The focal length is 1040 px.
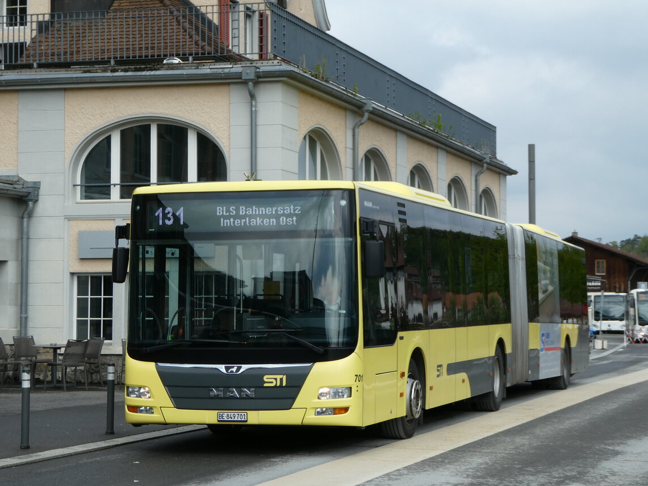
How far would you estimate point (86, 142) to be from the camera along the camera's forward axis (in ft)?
67.5

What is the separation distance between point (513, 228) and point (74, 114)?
8.89 meters

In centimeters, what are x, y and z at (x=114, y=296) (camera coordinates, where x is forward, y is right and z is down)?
(2046, -412, 106)

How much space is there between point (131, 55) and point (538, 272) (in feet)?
29.9

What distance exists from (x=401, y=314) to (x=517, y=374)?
6.40 m

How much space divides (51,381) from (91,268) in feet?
7.63

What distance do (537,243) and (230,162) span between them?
602 cm

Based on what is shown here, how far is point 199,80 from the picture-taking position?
65.6 feet

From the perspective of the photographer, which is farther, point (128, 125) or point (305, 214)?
point (128, 125)

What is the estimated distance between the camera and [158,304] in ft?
35.5

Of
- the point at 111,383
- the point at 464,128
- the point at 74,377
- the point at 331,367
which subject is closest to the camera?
the point at 331,367

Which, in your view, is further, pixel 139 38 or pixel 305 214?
pixel 139 38

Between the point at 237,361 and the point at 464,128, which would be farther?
the point at 464,128

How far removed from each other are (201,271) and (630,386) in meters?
13.3

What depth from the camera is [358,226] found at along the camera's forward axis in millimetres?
10728

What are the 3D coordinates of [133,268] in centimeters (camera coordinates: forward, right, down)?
(1096, -201, 27)

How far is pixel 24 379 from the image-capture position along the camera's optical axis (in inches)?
434

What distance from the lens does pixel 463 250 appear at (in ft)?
48.6

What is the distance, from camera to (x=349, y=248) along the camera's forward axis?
10651mm

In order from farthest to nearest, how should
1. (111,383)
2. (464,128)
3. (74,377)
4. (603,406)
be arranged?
(464,128) > (74,377) > (603,406) > (111,383)

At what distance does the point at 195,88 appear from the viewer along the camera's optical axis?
66.1 ft

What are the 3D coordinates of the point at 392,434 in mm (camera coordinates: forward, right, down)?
(12070, 796, 2220)

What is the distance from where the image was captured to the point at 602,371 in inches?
1102
